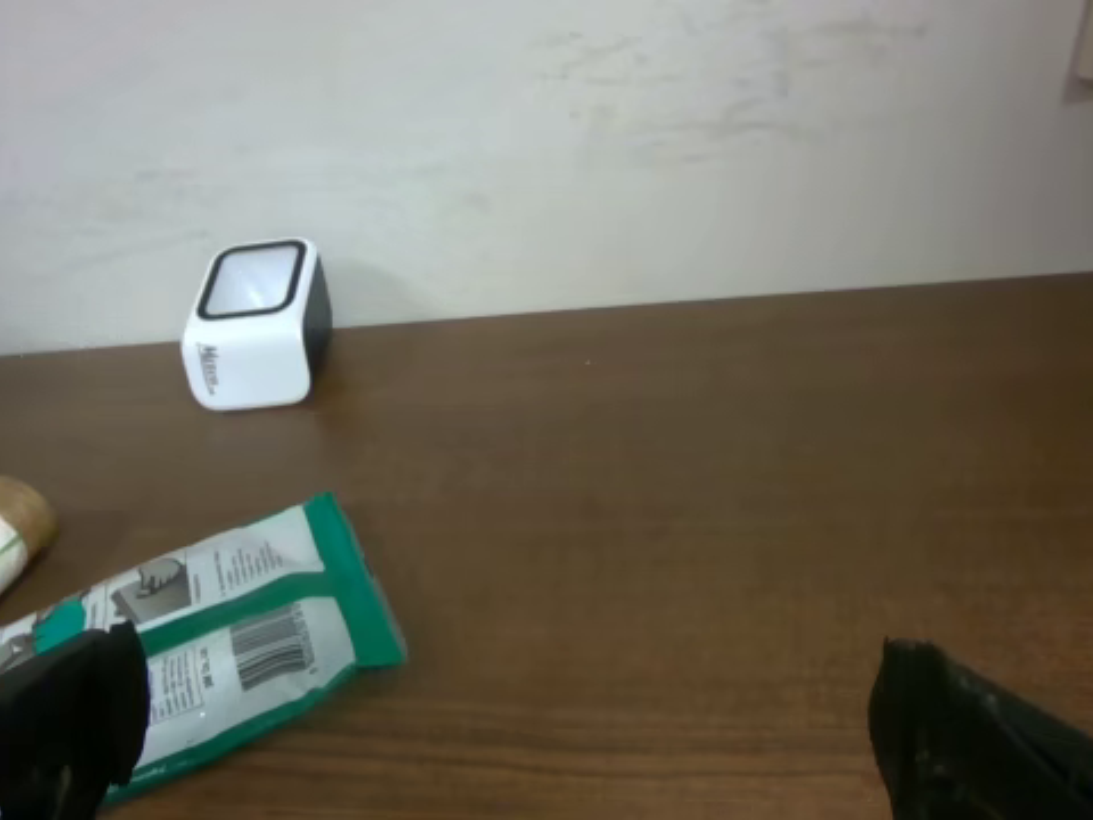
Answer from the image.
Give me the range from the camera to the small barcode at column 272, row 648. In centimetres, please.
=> The camera is 31.1 centimetres from the small barcode at column 272, row 648.
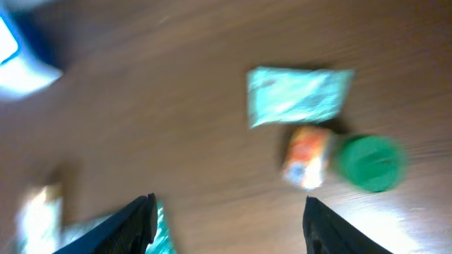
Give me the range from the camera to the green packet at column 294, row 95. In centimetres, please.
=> The camera is 32.5 centimetres from the green packet at column 294, row 95.
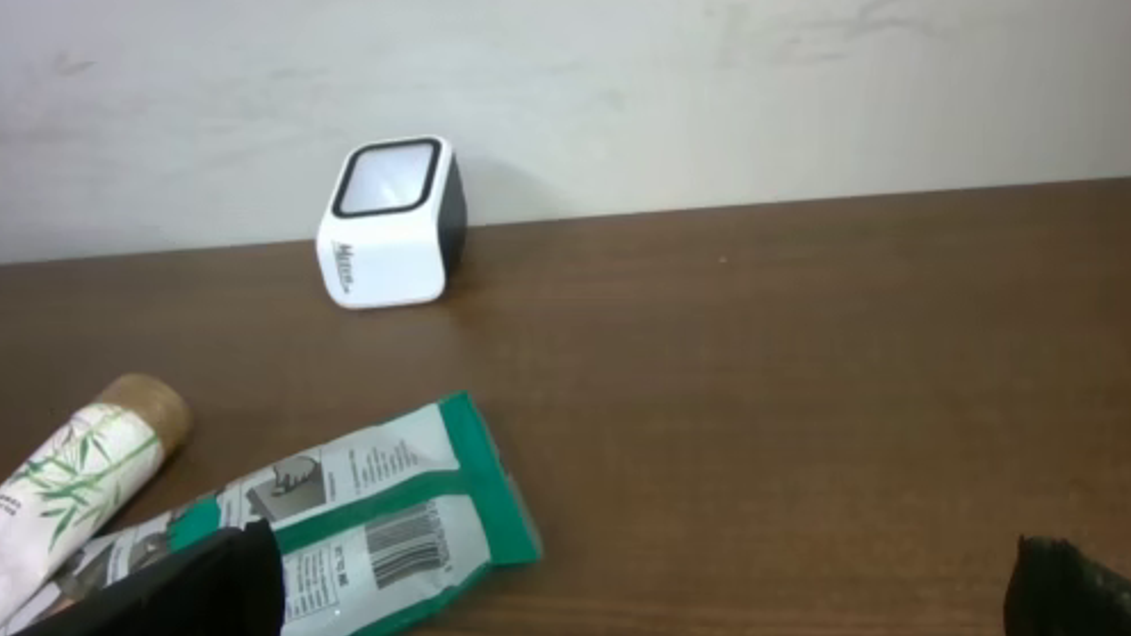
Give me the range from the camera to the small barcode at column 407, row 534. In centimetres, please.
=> The camera is 31.7 centimetres from the small barcode at column 407, row 534.
